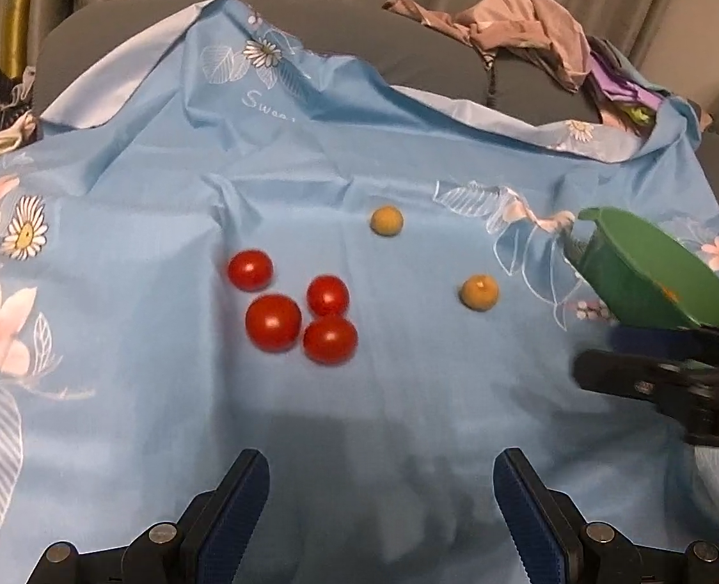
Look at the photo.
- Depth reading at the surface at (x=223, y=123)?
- ~41.4 cm.
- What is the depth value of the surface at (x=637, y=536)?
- ~14.8 cm.
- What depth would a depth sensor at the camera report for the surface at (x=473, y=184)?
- ~46.1 cm.
